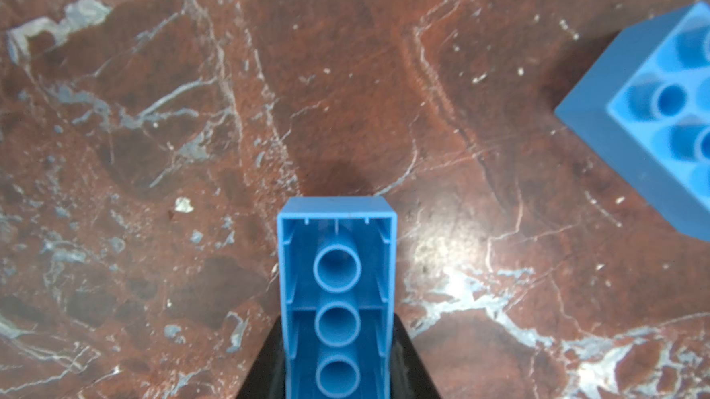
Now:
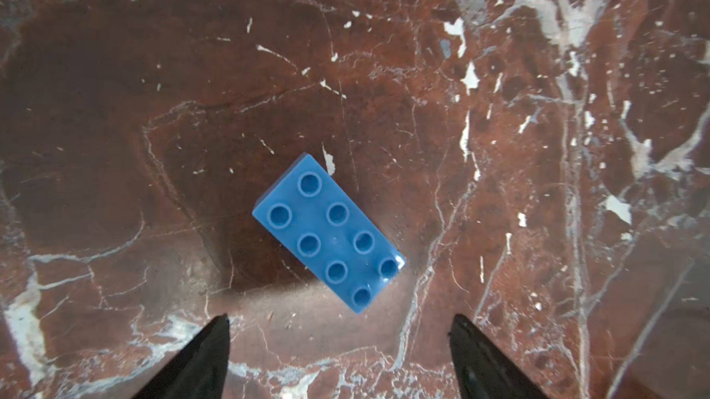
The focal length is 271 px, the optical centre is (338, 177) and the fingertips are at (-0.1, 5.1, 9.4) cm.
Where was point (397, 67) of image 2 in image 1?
out of view
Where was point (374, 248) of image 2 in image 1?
out of view
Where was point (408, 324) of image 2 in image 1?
out of view
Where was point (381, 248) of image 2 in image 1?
out of view
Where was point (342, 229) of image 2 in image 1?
out of view
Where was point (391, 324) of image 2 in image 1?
out of view
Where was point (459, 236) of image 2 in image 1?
out of view
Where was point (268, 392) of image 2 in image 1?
[563, 368]
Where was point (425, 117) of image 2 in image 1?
out of view
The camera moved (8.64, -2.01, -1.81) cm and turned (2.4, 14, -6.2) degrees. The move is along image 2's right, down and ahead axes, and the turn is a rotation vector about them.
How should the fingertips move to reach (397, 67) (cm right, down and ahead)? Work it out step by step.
Match in image 1: out of view, so can't triangulate
Estimated depth ≈ 13.0 cm
Right of the camera ≈ 2.8 cm
Down from the camera ≈ -5.0 cm
From the fingertips = (right, down, depth) − fingertips = (2.8, -5.0, 13.0) − (-0.1, 5.1, 9.4) = (2.9, -10.1, 3.6) cm
Between the fingers? no
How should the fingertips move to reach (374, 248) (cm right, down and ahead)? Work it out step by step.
Match in image 1: out of view, so can't triangulate
Estimated depth ≈ 11.7 cm
Right of the camera ≈ 1.6 cm
Down from the camera ≈ 2.9 cm
From the fingertips = (right, down, depth) − fingertips = (1.6, 2.9, 11.7) − (-0.1, 5.1, 9.4) = (1.7, -2.2, 2.3) cm
Between the fingers? no
